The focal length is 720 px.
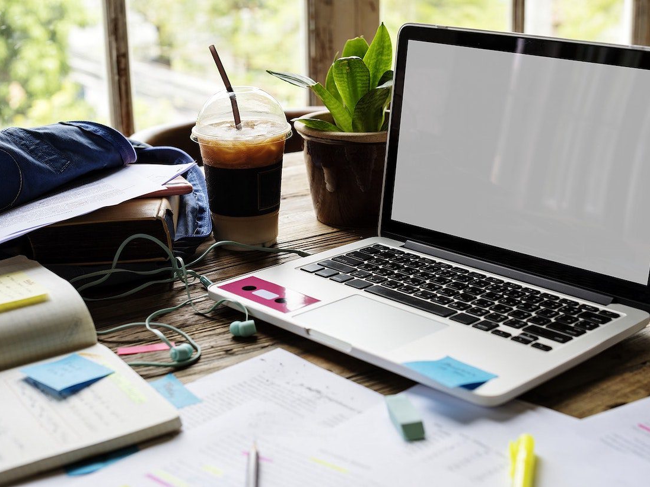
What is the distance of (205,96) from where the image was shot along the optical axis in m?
2.30

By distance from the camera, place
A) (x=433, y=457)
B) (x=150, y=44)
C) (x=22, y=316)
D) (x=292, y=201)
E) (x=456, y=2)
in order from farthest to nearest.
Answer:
1. (x=456, y=2)
2. (x=150, y=44)
3. (x=292, y=201)
4. (x=22, y=316)
5. (x=433, y=457)

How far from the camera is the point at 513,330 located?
0.69 metres

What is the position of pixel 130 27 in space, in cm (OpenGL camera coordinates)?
(-55, 61, -205)

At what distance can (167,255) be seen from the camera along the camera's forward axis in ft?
2.90

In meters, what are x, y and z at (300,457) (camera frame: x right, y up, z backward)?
(-0.02, -0.16, -0.53)

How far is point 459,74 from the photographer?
87cm

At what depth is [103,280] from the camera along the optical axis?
2.75 feet

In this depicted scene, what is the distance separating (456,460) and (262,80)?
6.47ft

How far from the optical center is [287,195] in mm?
1273

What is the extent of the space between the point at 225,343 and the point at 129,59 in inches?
59.9

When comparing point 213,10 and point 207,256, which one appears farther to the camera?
point 213,10

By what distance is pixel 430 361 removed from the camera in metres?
0.63

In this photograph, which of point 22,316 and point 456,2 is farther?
point 456,2

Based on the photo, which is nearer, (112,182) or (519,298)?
(519,298)

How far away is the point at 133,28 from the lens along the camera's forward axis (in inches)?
81.0

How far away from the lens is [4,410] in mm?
575

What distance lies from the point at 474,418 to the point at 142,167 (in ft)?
2.02

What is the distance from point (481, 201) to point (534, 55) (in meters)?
0.17

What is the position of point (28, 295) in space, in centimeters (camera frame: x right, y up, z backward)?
(-29, -5, -69)

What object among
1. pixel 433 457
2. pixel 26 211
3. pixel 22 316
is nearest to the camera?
pixel 433 457

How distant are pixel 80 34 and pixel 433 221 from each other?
4.70 feet

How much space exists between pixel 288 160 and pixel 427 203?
2.20 feet
